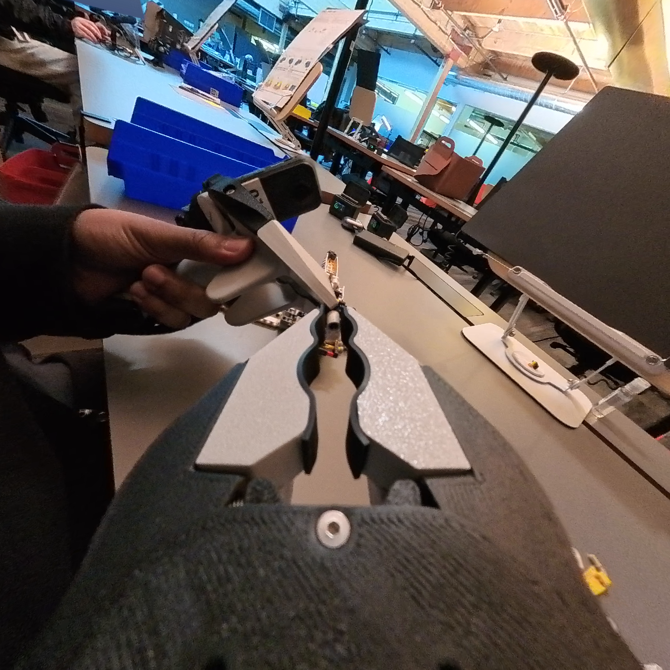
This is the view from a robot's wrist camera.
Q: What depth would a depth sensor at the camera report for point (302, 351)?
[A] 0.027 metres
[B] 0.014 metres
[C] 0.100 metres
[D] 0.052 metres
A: C
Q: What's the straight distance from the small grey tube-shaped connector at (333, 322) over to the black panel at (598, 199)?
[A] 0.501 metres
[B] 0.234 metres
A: A
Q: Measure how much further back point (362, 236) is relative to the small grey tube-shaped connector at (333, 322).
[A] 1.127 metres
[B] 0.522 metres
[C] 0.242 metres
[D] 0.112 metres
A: B
